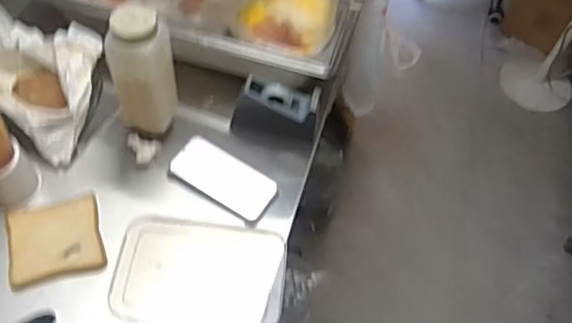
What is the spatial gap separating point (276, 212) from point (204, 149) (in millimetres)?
158

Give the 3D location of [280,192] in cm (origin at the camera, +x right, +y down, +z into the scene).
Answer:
(-0.9, 4.9, 88.7)

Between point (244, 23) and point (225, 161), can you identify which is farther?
point (244, 23)

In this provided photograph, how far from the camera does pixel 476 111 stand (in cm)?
230.5

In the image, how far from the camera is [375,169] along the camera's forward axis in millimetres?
1928

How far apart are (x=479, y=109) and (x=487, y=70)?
0.160 meters

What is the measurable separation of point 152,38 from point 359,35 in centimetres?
78.8

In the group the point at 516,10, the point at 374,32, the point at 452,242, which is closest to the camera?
the point at 374,32

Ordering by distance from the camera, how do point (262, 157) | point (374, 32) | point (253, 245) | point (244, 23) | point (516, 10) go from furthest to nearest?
point (516, 10) → point (374, 32) → point (244, 23) → point (262, 157) → point (253, 245)

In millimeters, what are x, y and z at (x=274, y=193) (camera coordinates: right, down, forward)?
(-18, 50, 882)

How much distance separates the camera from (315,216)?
1797 mm

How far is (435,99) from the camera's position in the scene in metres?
2.456

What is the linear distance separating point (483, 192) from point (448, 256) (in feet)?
0.993

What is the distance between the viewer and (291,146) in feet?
3.074

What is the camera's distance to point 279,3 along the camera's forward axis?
1043 mm

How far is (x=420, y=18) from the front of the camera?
2.587m

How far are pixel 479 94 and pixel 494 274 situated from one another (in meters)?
0.749

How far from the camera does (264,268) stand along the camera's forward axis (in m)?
0.814

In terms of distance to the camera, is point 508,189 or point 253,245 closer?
point 253,245

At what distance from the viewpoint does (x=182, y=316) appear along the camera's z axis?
771mm

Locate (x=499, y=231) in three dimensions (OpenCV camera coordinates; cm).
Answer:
(73.6, 24.0, 196.9)

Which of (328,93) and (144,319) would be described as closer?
(144,319)

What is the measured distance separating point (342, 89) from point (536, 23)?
1068 mm
